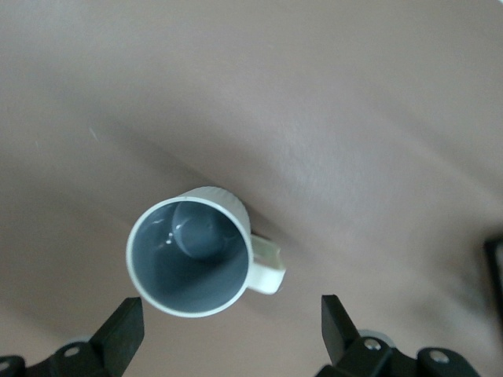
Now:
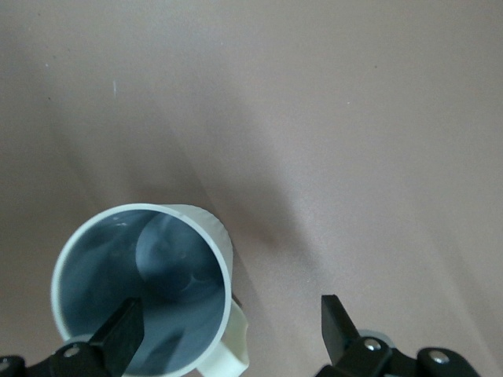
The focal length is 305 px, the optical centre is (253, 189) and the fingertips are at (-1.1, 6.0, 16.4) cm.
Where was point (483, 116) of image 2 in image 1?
out of view
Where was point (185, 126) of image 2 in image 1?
[159, 133]
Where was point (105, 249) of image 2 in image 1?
[153, 245]
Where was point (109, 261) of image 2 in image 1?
[160, 252]
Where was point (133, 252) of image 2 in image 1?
[173, 238]
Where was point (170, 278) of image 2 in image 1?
[208, 245]
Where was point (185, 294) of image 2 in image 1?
[227, 251]
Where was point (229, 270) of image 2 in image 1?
[245, 224]
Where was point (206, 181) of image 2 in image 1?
[195, 164]
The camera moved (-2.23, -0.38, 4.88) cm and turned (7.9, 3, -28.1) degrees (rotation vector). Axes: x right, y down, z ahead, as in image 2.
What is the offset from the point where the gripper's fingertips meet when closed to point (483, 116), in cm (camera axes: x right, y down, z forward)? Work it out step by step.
Match in image 1: out of view, so can't triangulate
Depth ≈ 23.2 cm
Right of the camera ≈ 17.7 cm
Down from the camera ≈ -5.6 cm
Offset = (right, down, depth) − fingertips = (17.7, -5.6, 23.2) − (-1.1, 6.0, 16.4) = (18.8, -11.6, 6.8) cm
Between the fingers? no
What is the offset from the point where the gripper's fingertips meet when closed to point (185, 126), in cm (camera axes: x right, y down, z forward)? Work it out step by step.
Match in image 1: (159, 133)
Lens distortion: small
Without the rotation = (159, 133) rotated by (-7.9, -3, 28.1) degrees = (172, 133)
Disparity in x = 172 − 185 = -13 px
Pixels from centre = 172 − 253 = -81 px
Depth = (focal length × move right − pixels from centre × move ahead) ÷ disparity = (305 × (-2.23) − (-81) × 4.88) ÷ (-13) = (-680.15 − (-395.28)) ÷ (-13) = -284.87 ÷ (-13) = 21.9 cm
Right of the camera = (x − centre x) × depth ÷ focal length = (185 − 253) × 21.9 ÷ 305 = -4.9 cm
Down from the camera = (y − centre y) × depth ÷ focal length = (126 − 189) × 21.9 ÷ 305 = -4.5 cm
Offset = (right, down, depth) − fingertips = (-4.9, -4.5, 21.9) − (-1.1, 6.0, 16.4) = (-3.8, -10.5, 5.5) cm
Between the fingers? no
